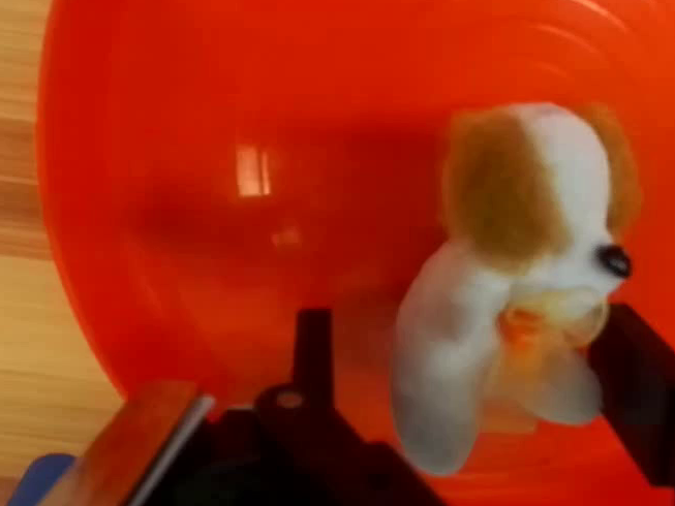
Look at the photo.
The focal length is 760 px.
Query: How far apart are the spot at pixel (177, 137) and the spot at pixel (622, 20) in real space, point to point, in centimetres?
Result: Roughly 9.6 centimetres.
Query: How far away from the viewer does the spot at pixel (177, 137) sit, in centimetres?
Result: Looks like 16.1 centimetres.
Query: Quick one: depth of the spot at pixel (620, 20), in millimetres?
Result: It's 159 millimetres away.
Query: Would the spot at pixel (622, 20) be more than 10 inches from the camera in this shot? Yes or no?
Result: no
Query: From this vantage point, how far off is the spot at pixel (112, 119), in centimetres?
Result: The camera is 15.7 centimetres from the spot at pixel (112, 119).
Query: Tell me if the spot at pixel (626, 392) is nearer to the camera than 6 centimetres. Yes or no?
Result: no
